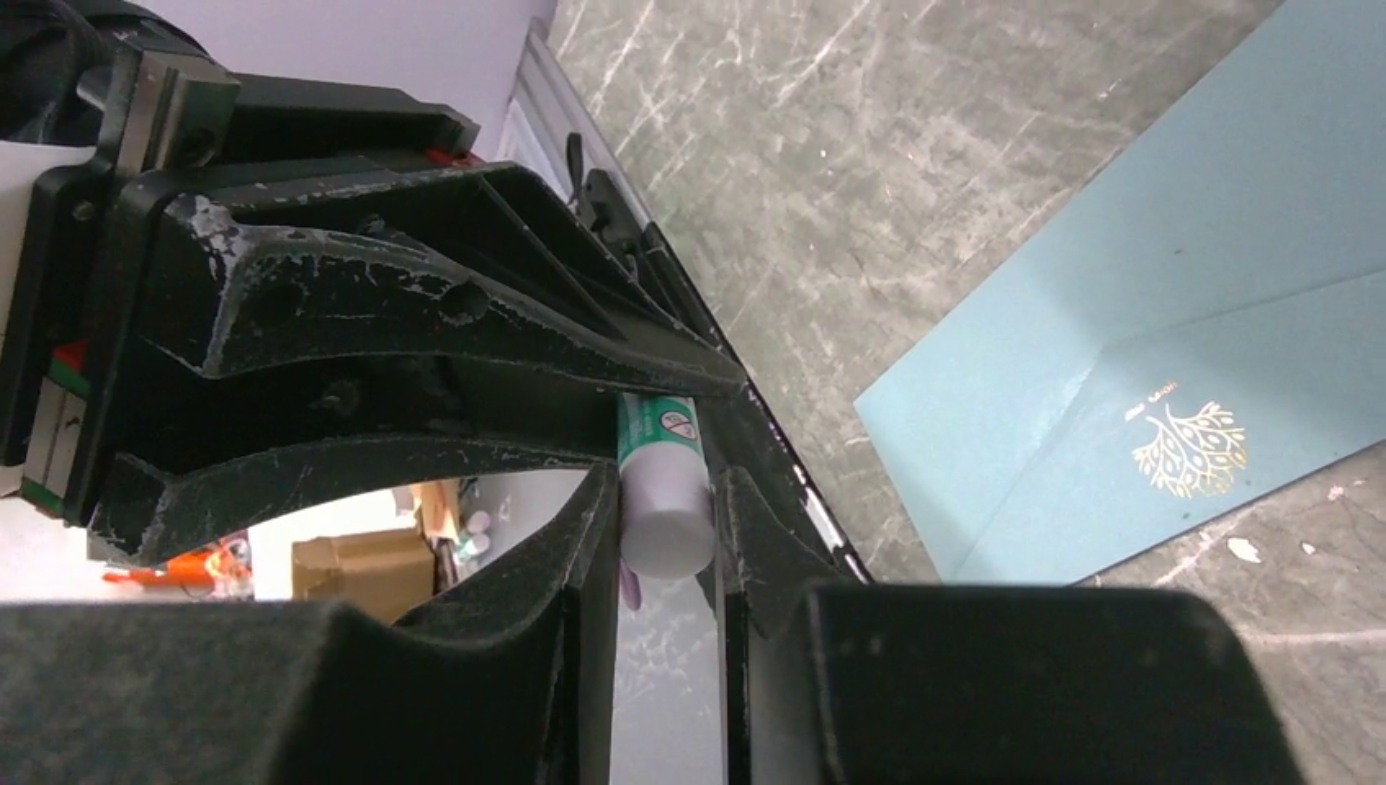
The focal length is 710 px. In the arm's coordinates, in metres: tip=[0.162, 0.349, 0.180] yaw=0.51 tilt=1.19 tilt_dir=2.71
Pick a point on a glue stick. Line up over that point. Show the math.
Glue stick: at (666, 494)
Spot straight below the gripper: (1093, 438)
Gap right in the picture ≈ 0.010 m, after correcting for the viewing angle (in raw pixels, the point is left of the landing spot)
Gap up in the picture ≈ -0.001 m
Picture right, in the arm's axes = (cos(yaw), sin(yaw)) = (cos(0.51), sin(0.51)) = (0.873, 0.488)
Picture up, in the arm's axes = (-sin(yaw), cos(yaw)) = (-0.488, 0.873)
Move = gap right × picture right + gap up × picture up = 0.010 × (0.873, 0.488) + (-0.001) × (-0.488, 0.873) = (0.009, 0.004) m
Goal = tip + move = (0.162, 0.349) + (0.009, 0.004) = (0.171, 0.353) m
Distance to move = √(0.009² + 0.004²) = 0.010 m
Already lined up (within 0.02 m)? 0.010 < 0.02, so yes
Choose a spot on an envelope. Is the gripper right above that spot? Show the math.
Envelope: at (1148, 376)
Spot straight below the gripper: (1093, 438)
Gap right in the picture ≈ 0.018 m
Gap up in the picture ≈ 0.021 m
Picture right, in the arm's axes = (cos(yaw), sin(yaw)) = (cos(0.51), sin(0.51)) = (0.873, 0.488)
Picture up, in the arm's axes = (-sin(yaw), cos(yaw)) = (-0.488, 0.873)
Move = gap right × picture right + gap up × picture up = 0.018 × (0.873, 0.488) + 0.021 × (-0.488, 0.873) = (0.005, 0.027) m
Goal = tip + move = (0.162, 0.349) + (0.005, 0.027) = (0.167, 0.376) m
Distance to move = √(0.005² + 0.027²) = 0.027 m
Lined up (within 0.02 m)? 0.027 ≥ 0.02, so no
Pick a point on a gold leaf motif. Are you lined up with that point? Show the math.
Gold leaf motif: at (1190, 462)
Spot straight below the gripper: (1093, 438)
Gap right in the picture ≈ 0.030 m
Gap up in the picture ≈ -0.005 m
Picture right, in the arm's axes = (cos(yaw), sin(yaw)) = (cos(0.51), sin(0.51)) = (0.873, 0.488)
Picture up, in the arm's axes = (-sin(yaw), cos(yaw)) = (-0.488, 0.873)
Move = gap right × picture right + gap up × picture up = 0.030 × (0.873, 0.488) + (-0.005) × (-0.488, 0.873) = (0.029, 0.010) m
Goal = tip + move = (0.162, 0.349) + (0.029, 0.010) = (0.191, 0.359) m
Distance to move = √(0.029² + 0.010²) = 0.031 m
Lined up (within 0.02 m)? 0.031 ≥ 0.02, so no
